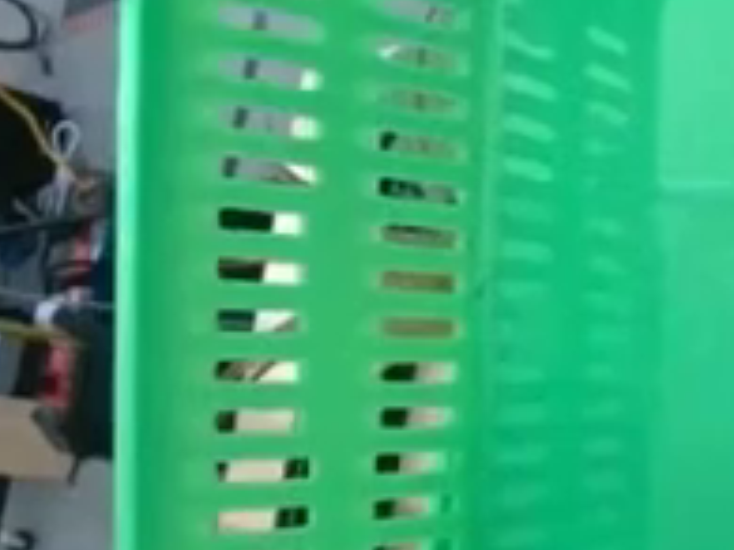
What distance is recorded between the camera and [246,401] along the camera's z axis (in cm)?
19.6

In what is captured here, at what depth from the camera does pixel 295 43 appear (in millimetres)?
204

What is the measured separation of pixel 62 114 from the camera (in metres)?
4.404

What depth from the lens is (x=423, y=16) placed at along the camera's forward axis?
0.709ft

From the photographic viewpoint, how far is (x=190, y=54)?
19.4 cm

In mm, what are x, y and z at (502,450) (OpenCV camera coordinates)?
(24, 30, 213)

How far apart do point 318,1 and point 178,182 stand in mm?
39

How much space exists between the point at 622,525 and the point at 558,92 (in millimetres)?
75

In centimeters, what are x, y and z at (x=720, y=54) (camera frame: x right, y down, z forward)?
(5.7, -3.6, 19.3)

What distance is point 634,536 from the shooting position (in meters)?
0.193

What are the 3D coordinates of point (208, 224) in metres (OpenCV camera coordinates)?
(-0.022, -0.007, 0.194)

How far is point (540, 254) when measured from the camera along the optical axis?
0.212m

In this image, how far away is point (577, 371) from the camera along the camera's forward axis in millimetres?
205

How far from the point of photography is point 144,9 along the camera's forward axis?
0.189m

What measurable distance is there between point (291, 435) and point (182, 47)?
6.0 cm
